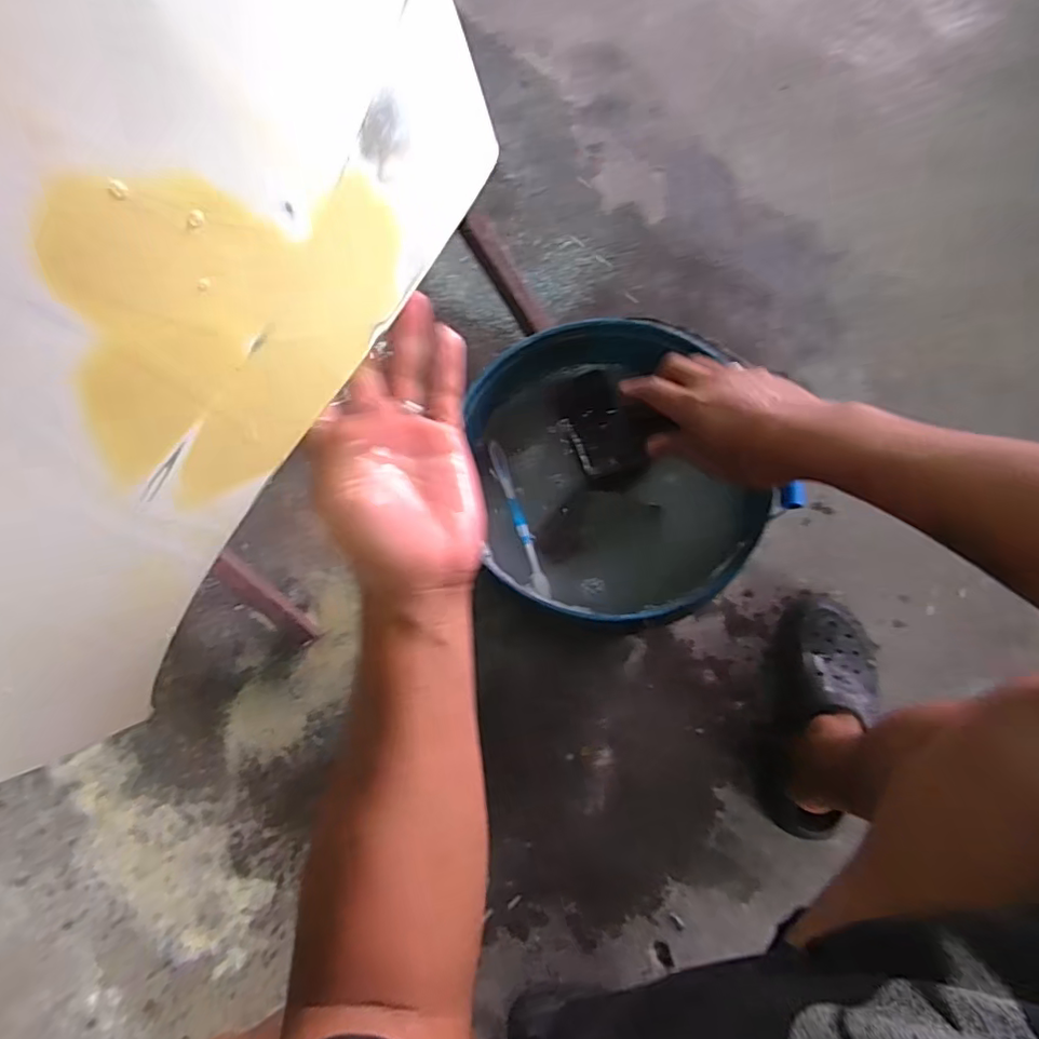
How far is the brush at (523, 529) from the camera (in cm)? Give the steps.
Edge pixels: (491, 441), (545, 598)
Real size across the line of sight ≈ 17.4 cm
Apparent size = √((545 − 491)² + (598 − 441)²) = 166 px
Focal length ≈ 610 px
Depth = focal length × real size ÷ apparent size = 610 × 17.4 ÷ 166 = 63.9 cm
